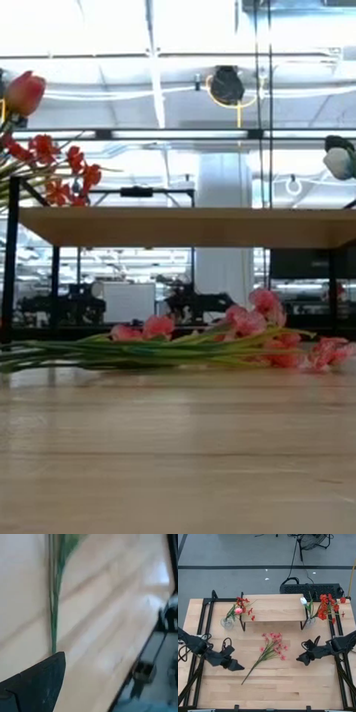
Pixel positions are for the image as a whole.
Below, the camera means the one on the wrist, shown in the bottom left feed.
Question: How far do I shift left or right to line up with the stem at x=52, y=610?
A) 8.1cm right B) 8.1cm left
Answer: B) 8.1cm left

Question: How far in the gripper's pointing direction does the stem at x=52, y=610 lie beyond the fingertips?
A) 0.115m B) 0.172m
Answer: A) 0.115m

